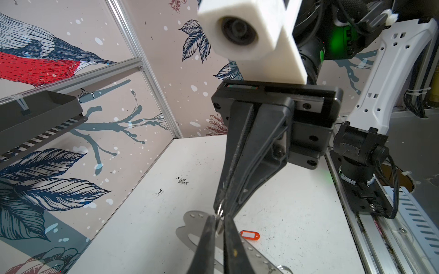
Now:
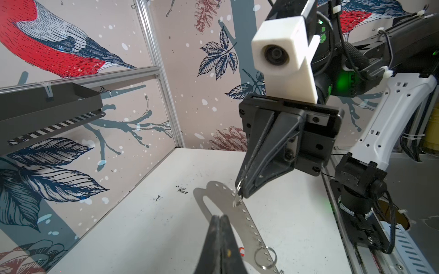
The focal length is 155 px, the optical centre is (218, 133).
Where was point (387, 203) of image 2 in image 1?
[390, 167]
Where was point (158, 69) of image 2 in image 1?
[140, 60]
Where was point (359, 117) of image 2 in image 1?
[358, 79]
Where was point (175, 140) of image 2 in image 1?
[172, 131]
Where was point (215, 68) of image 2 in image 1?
[199, 49]
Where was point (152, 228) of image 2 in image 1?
[156, 222]
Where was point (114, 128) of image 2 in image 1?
[105, 130]
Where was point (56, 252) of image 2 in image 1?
[70, 256]
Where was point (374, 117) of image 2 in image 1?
[370, 79]
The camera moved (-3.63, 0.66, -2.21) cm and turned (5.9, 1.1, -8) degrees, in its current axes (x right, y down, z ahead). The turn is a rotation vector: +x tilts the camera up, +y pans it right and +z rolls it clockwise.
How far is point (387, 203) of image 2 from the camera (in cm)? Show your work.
Same point in image 1: (390, 167)
Lens distortion: small
Corrected for the turn = (390, 167) rotated by (-5.9, -1.1, 8) degrees = (382, 207)
Disparity in x = 382 − 387 = -5 px, too small to triangulate
Depth by eye ≈ 41.7 cm
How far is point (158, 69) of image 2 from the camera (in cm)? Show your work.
Same point in image 1: (140, 60)
Lens distortion: small
Corrected for the turn = (140, 60) rotated by (-5.9, -1.1, 8) degrees = (149, 68)
Disparity in x = 149 − 158 = -9 px, too small to triangulate
Depth by eye ≈ 78.0 cm
